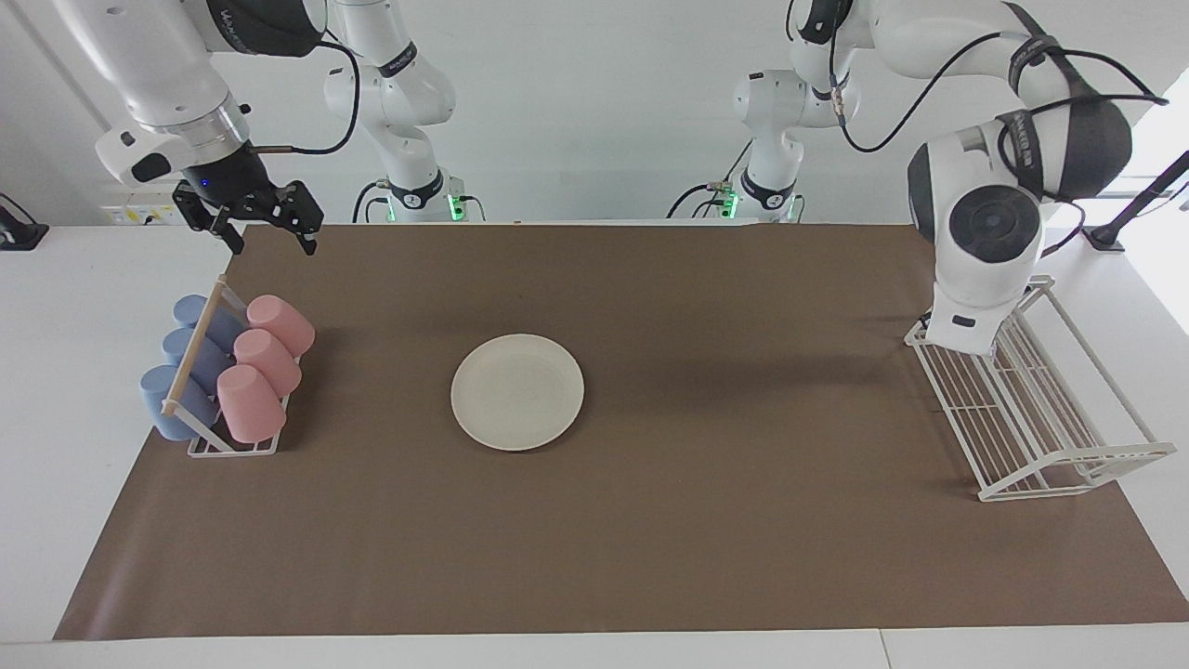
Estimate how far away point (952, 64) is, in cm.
66.7
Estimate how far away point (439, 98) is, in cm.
109.9
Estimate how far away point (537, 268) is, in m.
1.17
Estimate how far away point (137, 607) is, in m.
0.79
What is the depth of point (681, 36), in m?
1.55
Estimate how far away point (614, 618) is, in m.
0.79
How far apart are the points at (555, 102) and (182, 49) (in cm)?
130.2
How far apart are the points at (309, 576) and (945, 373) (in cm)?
109.0
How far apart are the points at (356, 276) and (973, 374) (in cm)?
118.0
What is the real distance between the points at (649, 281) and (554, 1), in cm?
83.8
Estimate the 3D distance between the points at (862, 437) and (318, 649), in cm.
88.3
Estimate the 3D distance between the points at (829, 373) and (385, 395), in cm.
79.3
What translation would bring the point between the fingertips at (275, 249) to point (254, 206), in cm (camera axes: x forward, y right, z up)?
-8.0, 2.2, 3.6
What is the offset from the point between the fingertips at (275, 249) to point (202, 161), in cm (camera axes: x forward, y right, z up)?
-16.6, 2.2, 6.2
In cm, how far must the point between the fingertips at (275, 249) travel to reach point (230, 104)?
20.8
